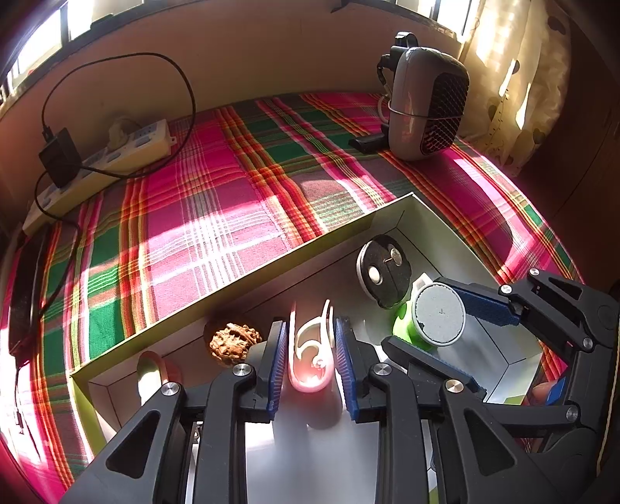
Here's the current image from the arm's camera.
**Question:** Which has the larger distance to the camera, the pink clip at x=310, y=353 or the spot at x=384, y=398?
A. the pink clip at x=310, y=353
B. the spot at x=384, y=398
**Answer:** A

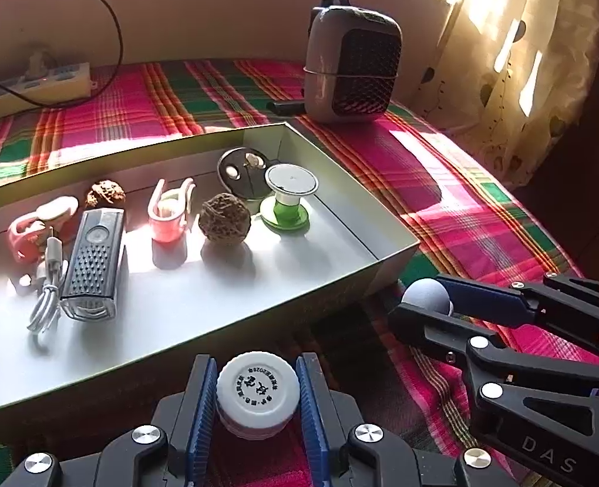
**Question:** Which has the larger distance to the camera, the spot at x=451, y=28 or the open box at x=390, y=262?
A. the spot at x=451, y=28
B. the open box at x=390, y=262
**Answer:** A

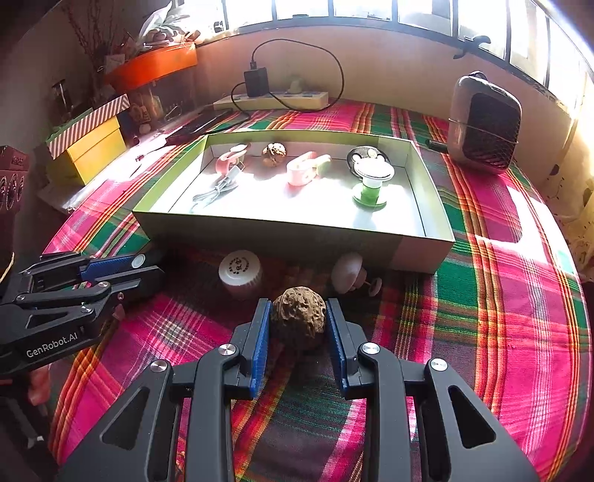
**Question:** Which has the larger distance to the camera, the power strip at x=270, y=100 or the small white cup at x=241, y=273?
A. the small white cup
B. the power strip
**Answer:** B

